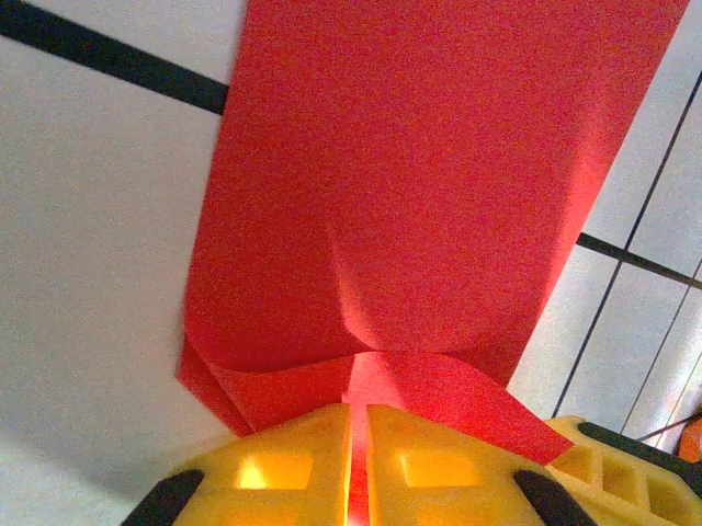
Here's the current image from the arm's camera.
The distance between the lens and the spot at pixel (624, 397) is 0.214 meters.
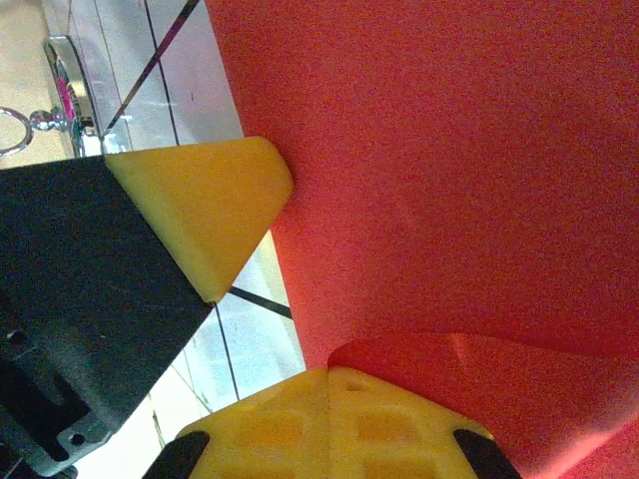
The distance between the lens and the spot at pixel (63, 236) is 0.071 meters.
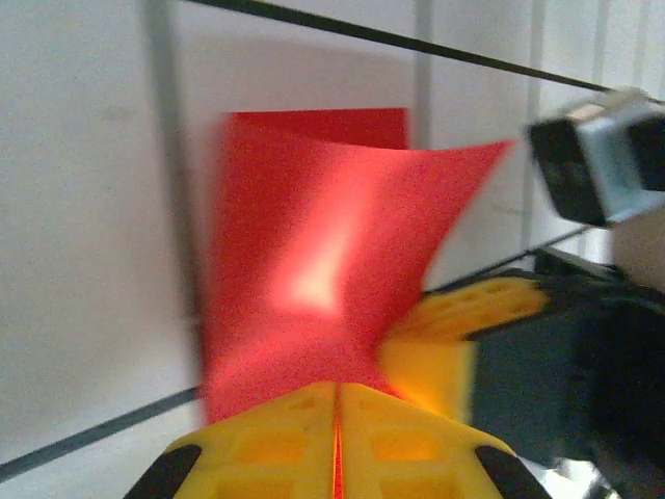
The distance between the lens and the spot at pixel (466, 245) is 0.195 meters.
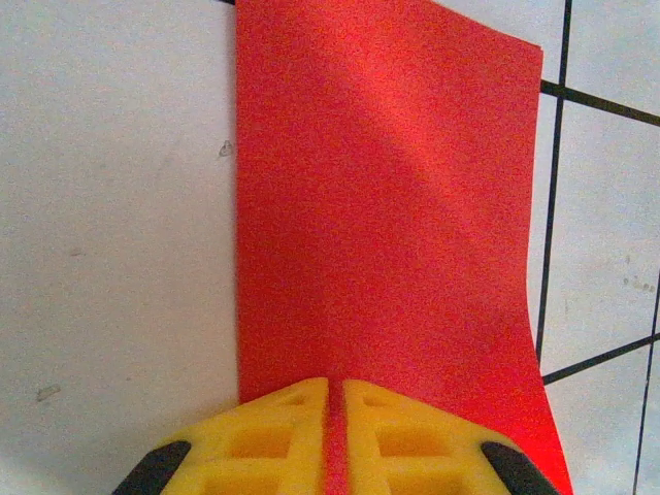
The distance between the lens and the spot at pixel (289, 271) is 0.086 meters.
